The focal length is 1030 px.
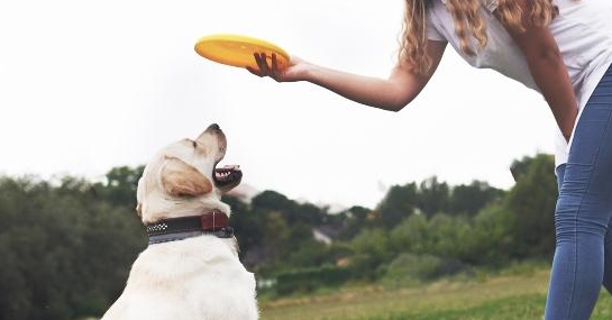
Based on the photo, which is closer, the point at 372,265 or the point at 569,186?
the point at 569,186

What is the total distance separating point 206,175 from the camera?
5.06 m

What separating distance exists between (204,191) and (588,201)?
1817mm

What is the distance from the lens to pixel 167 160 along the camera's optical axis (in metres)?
5.06

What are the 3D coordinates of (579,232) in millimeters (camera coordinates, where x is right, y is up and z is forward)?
(1269, -338, 4667)

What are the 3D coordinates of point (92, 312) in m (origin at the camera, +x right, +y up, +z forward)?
(-10.99, -7.96, 54.99)

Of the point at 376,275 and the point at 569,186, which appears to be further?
the point at 376,275

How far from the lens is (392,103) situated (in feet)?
16.5

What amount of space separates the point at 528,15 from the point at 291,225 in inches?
1172

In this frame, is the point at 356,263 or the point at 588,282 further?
the point at 356,263

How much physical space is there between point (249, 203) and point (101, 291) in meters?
51.0

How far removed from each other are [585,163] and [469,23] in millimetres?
835

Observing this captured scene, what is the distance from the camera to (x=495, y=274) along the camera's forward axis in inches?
1477

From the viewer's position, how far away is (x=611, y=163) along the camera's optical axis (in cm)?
461

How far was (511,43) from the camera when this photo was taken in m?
4.64

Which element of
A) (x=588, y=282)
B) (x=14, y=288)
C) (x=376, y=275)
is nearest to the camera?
(x=588, y=282)

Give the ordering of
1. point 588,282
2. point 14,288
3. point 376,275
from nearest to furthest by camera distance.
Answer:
point 588,282 < point 376,275 < point 14,288

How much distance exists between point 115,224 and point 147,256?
54.0m

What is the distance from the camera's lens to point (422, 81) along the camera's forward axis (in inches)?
201

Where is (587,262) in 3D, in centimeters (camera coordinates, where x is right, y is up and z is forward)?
(130, -47, 462)

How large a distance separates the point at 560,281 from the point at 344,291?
35350 mm

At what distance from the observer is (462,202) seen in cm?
5086

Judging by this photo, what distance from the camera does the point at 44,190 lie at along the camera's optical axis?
60541mm
